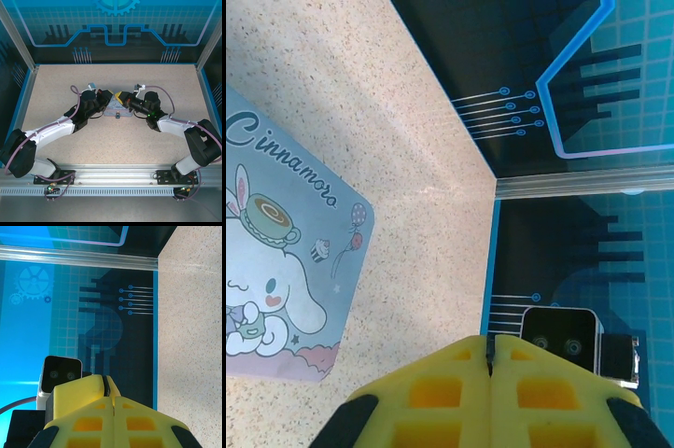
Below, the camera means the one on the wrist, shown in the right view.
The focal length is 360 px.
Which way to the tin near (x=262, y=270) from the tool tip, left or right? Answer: left
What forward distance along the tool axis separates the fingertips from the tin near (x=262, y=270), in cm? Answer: 9.0
